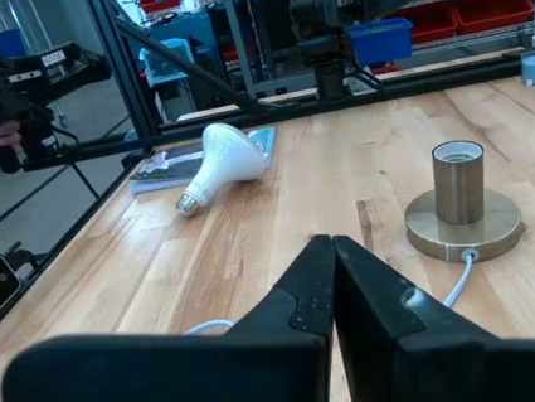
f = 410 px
1. Robot, is the lightbulb near (x=233, y=163) under 20 inches from your finger tips? (yes/no)
yes
2. distance from fingertips to the round disc near (x=439, y=238) (inches)? Digits only.
9.6
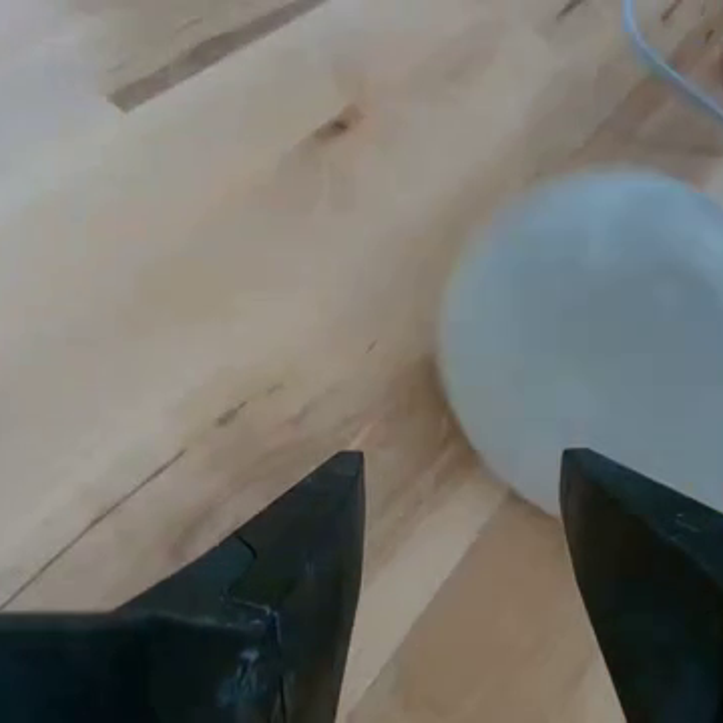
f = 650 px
3. Robot, is the bulb near (x=657, y=278) under 10 inches from your finger tips? (yes/no)
yes
